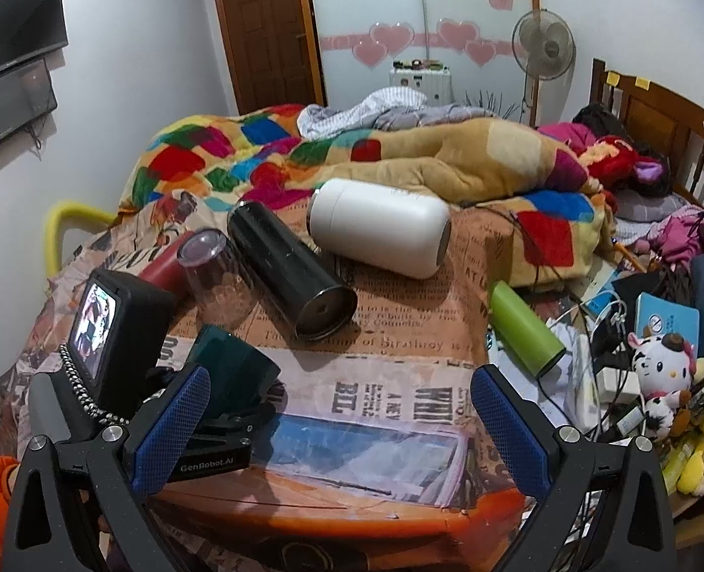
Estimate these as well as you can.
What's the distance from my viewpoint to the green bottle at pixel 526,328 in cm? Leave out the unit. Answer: 40.3
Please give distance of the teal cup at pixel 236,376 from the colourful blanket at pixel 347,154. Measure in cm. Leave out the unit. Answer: 67.4
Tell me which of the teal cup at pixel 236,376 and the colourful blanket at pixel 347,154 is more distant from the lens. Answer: colourful blanket
